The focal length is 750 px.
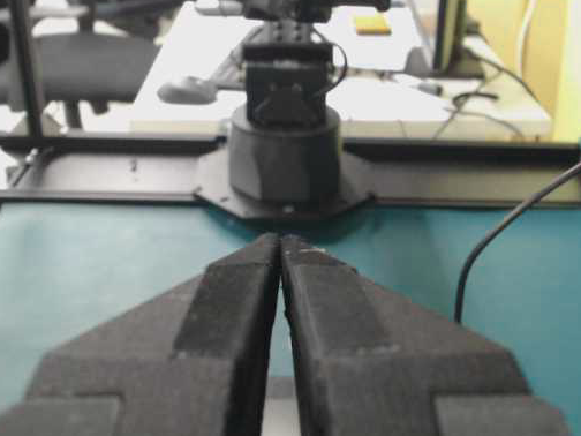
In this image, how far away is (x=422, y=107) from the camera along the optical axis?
3.708ft

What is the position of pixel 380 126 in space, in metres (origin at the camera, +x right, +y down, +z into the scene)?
(0.130, -0.131, 1.077)

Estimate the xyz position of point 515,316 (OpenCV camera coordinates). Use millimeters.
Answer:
(184, 80, 607)

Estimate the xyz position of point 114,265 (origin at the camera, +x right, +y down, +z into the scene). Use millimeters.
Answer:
(-152, 41, 647)

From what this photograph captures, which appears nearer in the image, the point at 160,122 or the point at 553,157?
the point at 553,157

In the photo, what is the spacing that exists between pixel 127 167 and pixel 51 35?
1462mm

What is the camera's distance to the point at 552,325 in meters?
0.598

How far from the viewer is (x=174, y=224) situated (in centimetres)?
71.7

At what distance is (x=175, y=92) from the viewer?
114.3 centimetres

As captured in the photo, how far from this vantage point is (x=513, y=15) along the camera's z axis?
6.798ft

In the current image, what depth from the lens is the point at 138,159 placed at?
2.780 ft

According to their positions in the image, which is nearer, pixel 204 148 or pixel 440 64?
pixel 204 148

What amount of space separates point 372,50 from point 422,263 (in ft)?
2.622

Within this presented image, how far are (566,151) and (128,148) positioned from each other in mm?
507

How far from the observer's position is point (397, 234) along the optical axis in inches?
28.00

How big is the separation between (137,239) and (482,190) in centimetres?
36.6

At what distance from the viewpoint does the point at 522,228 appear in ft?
2.427

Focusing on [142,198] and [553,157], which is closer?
[142,198]

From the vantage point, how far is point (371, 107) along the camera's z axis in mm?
1121

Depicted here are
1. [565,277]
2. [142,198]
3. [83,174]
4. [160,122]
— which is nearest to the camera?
[565,277]

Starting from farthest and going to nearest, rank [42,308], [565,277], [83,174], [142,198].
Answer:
[83,174]
[142,198]
[565,277]
[42,308]

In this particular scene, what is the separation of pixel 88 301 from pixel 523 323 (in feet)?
1.152

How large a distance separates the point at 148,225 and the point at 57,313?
0.495ft
